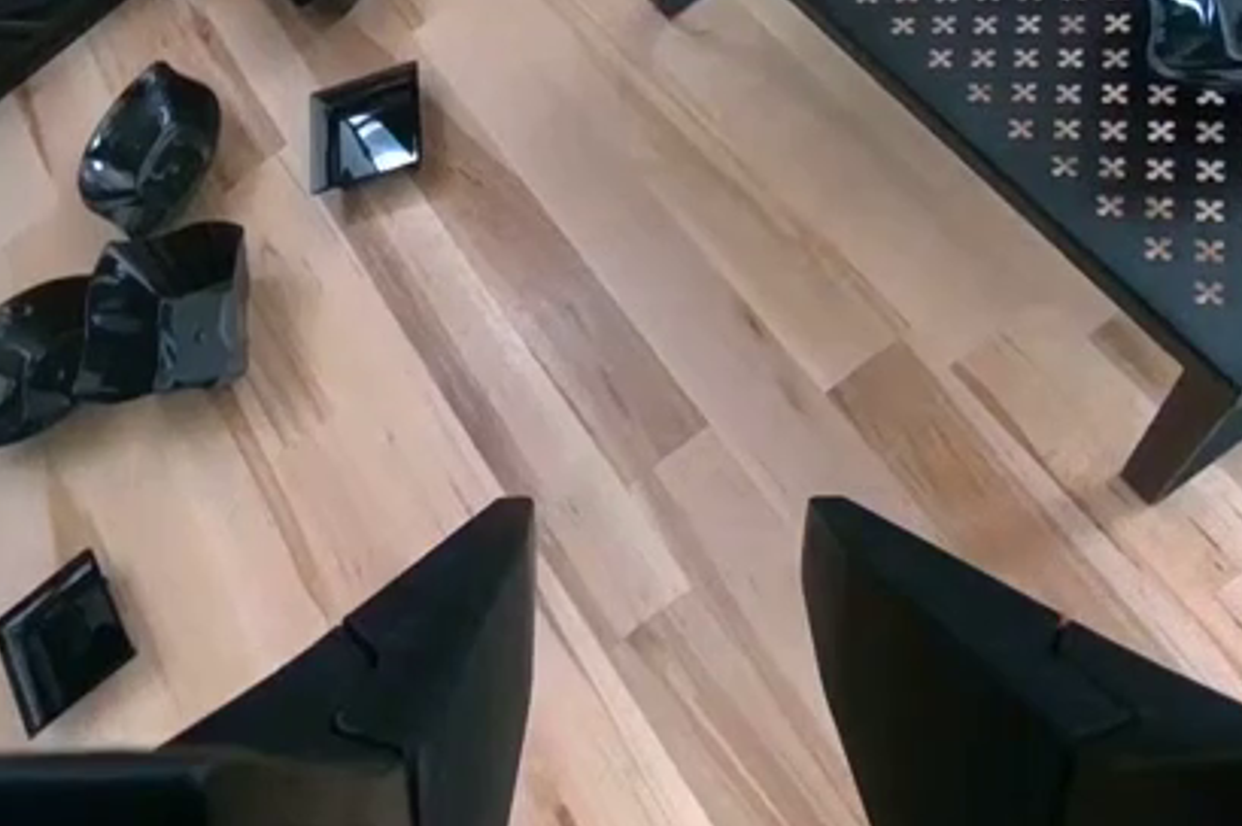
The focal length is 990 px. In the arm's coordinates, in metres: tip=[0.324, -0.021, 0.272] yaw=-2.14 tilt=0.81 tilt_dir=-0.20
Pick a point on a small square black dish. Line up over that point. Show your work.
Small square black dish: at (62, 633)
Spot straight below the gripper: (896, 689)
Offset right in the image ≈ -0.369 m
Offset up in the image ≈ 0.029 m
Image right, in the arm's axes = (cos(yaw), sin(yaw)) = (cos(-2.14), sin(-2.14)) = (-0.539, -0.842)
Image up, in the arm's axes = (-sin(yaw), cos(yaw)) = (0.842, -0.539)
Move = offset right * image right + offset up * image up = -0.369 * (-0.539, -0.842) + 0.029 * (0.842, -0.539) = (0.223, 0.295) m
New position = tip + move = (0.324, -0.021) + (0.223, 0.295) = (0.547, 0.274) m
Distance to move = sqrt(0.223^2 + 0.295^2) = 0.370 m
Lined up already (within 0.02 m)? 0.370 >= 0.02, so no
